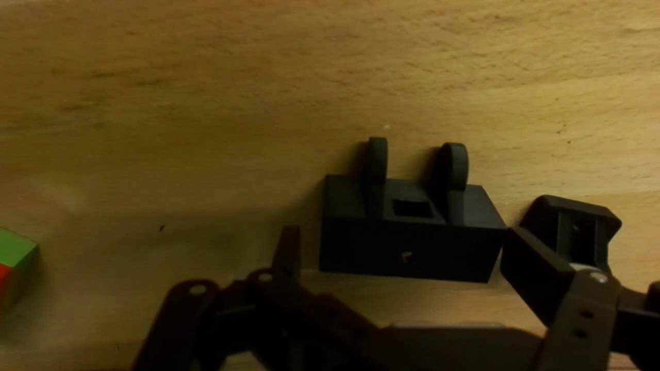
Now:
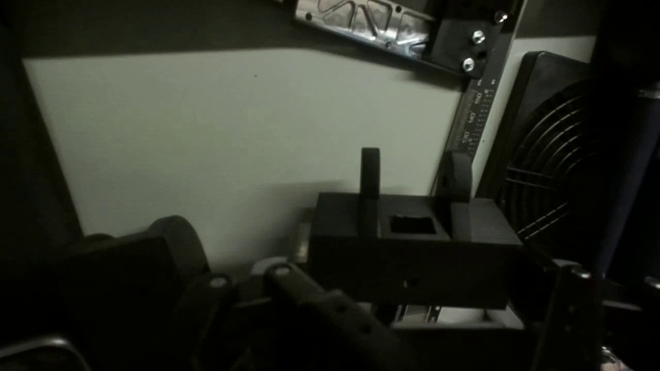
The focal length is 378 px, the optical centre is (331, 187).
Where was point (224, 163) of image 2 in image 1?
out of view
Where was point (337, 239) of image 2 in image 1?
moved
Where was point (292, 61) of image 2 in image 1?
out of view
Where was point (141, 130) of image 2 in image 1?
out of view
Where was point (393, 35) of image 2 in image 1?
out of view
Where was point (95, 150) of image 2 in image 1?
out of view
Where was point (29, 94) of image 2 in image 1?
out of view
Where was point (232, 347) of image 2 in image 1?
on the gripper
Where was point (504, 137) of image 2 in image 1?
out of view
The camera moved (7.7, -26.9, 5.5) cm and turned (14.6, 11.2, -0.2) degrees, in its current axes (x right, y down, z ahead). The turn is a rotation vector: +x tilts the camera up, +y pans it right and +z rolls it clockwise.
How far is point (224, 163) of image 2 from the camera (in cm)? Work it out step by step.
Same point in image 1: out of view, so can't triangulate
Depth by eye ~ 19.0 cm
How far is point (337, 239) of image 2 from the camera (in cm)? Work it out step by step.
Same point in image 1: it moved, so can't triangulate
Depth by eye ~ 13.8 cm
